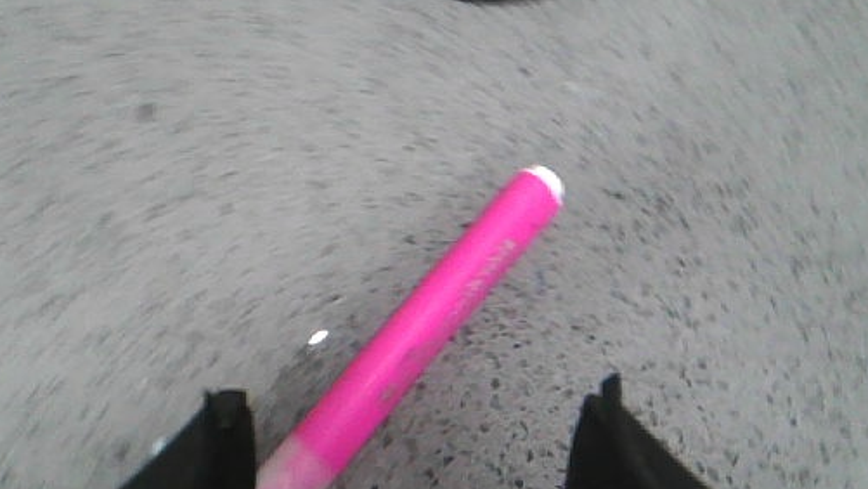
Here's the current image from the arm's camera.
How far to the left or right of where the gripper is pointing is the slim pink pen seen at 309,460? Left 0.024 m
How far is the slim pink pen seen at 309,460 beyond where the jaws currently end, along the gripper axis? 0.072 m
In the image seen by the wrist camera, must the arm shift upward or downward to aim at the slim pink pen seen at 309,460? Down
